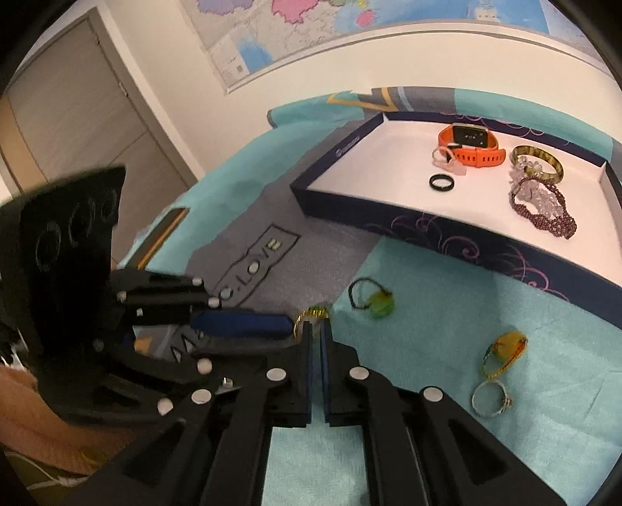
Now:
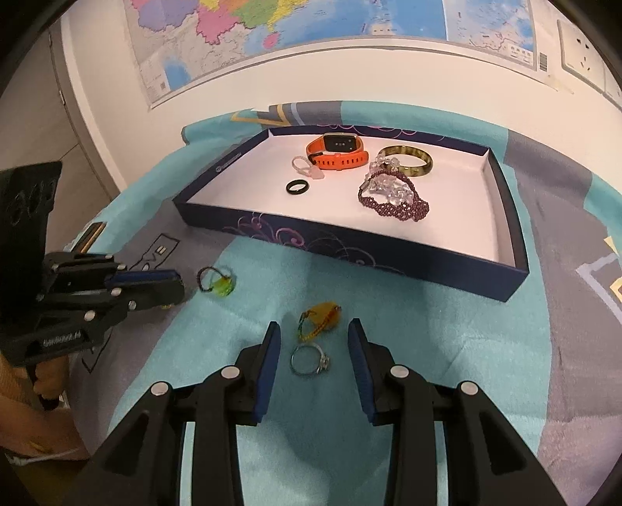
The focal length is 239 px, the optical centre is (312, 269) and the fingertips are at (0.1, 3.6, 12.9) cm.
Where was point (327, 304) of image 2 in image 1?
[515, 336]
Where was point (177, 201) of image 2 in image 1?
[294, 186]
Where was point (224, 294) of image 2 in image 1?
[384, 314]
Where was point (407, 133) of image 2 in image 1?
[535, 133]
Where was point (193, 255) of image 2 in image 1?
[326, 256]
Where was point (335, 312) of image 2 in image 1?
[524, 345]
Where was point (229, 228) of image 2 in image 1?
[374, 226]
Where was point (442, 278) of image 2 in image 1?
[601, 310]
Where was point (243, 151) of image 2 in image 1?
[361, 135]
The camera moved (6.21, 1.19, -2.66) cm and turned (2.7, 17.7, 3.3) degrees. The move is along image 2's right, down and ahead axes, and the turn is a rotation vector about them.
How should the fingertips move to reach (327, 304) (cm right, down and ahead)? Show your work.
Same point in image 1: (515, 336)
Lens distortion: too large to triangulate
Estimated depth ≈ 13.2 cm
Right of the camera = (x − centre x) × depth / focal length = (327 − 312) × 13.2 / 239 = 0.8 cm
Down from the camera = (y − centre y) × depth / focal length = (304 − 269) × 13.2 / 239 = 1.9 cm
From the fingertips = (right, down, depth) − fingertips = (0.8, 1.9, 13.2) − (0.1, 3.6, 12.9) = (0.7, -1.7, 0.3) cm
Is that point where the fingertips would close? maybe
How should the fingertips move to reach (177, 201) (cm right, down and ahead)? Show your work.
Same point in image 1: (294, 186)
Lens distortion: too large to triangulate
Estimated depth ≈ 20.9 cm
Right of the camera ≈ -13.9 cm
Down from the camera ≈ -6.9 cm
From the fingertips = (right, down, depth) − fingertips = (-13.9, -6.9, 20.9) − (0.1, 3.6, 12.9) = (-14.0, -10.5, 8.0) cm
Is that point where the fingertips would close? no
